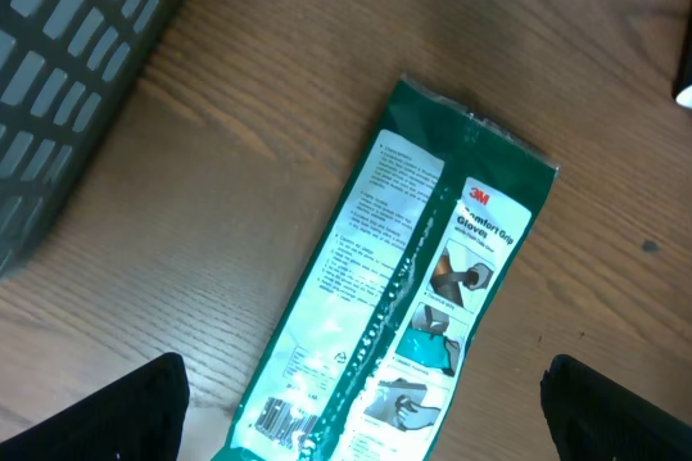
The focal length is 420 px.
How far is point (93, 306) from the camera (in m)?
0.303
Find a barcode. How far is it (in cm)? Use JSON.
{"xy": [286, 423], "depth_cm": 28.0}
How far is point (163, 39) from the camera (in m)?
0.310
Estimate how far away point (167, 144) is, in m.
0.310
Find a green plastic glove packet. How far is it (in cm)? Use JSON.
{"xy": [347, 401], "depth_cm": 28.1}
